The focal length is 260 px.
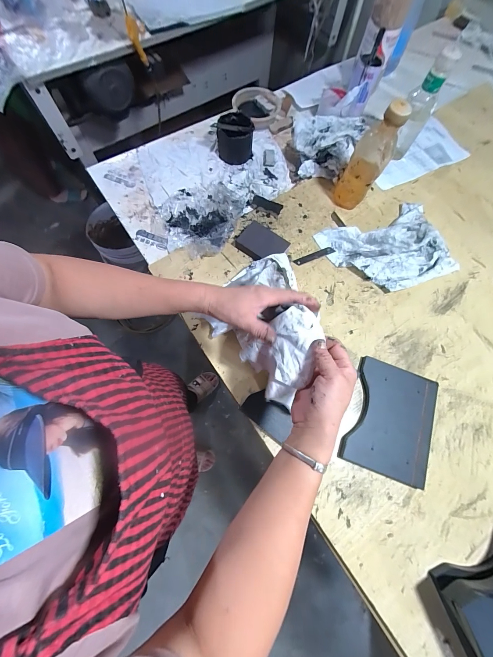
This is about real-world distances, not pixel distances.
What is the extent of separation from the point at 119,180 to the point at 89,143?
3.286 ft

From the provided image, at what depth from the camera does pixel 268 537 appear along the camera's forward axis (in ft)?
0.800

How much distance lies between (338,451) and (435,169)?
73.6 cm

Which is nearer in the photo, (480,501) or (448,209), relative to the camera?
(480,501)

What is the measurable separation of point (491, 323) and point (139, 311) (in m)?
0.694

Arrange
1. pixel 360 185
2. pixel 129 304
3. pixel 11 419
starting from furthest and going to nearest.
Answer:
pixel 360 185 > pixel 129 304 > pixel 11 419

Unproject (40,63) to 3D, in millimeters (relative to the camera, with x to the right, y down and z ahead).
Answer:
(-559, -720, 703)

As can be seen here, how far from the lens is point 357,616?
0.991 m

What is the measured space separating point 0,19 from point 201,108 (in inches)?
38.35

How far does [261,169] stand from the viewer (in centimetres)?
66.7

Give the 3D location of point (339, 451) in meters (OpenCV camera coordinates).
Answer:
(0.164, 0.217, 0.457)

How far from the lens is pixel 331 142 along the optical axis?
611 mm

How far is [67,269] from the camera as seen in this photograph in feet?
1.056

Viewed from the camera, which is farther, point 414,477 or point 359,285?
point 359,285

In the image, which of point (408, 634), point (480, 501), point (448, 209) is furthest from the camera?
point (448, 209)

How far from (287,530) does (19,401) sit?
9.80 inches

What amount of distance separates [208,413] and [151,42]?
140.7cm

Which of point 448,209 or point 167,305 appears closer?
point 167,305

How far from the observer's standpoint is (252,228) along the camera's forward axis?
57.3 cm

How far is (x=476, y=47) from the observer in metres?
0.867

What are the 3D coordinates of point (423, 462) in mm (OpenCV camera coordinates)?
(312, 235, 455)

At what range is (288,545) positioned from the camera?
242 mm

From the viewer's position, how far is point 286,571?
0.776 ft
